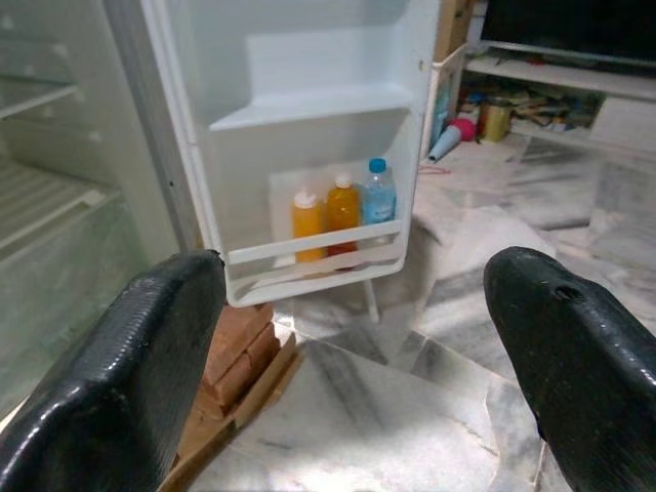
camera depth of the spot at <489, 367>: 96.4cm
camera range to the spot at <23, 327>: 61.3cm
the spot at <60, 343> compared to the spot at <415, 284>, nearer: the spot at <60, 343>
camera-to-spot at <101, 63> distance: 57.1cm
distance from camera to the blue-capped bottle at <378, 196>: 73.2cm
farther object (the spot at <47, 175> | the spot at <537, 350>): the spot at <47, 175>
